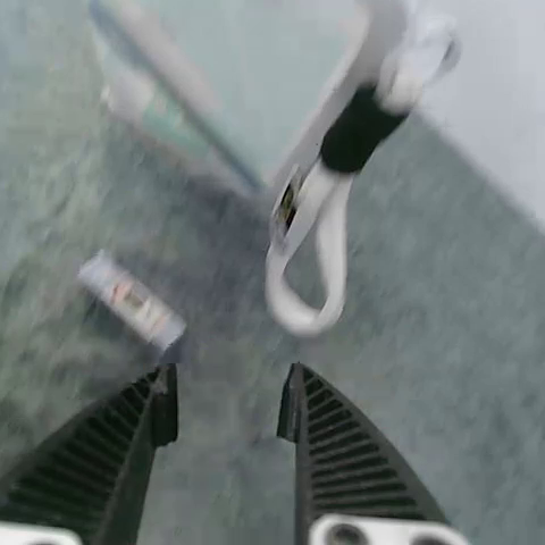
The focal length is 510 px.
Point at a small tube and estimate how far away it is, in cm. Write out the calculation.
Pixel: (132, 300)
Opposite edges: (86, 261), (176, 341)
Span in the image = √((176 - 86)² + (341 - 261)²) = 120 px
True span ≈ 6.5 cm
Distance = focal length · true span / span in the image = 510 · 6.5 / 120 = 27.6 cm
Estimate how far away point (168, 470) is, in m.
0.24
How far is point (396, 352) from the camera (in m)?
0.31
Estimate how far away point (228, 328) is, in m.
0.28
